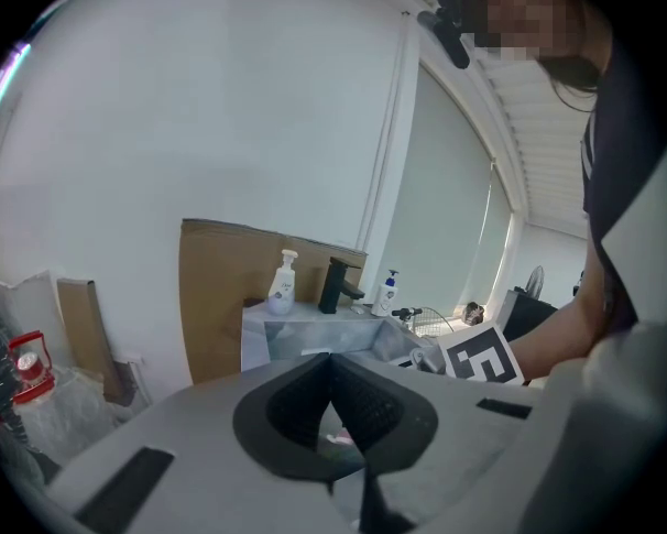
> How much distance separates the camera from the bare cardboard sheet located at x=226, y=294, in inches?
17.4 inches.
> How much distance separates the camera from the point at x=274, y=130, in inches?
15.9 inches.
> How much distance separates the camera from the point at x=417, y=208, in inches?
40.7 inches.
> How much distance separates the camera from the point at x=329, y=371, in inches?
3.8 inches.
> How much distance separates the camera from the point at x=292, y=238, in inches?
19.4 inches.
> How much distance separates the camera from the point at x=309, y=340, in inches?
17.5 inches.
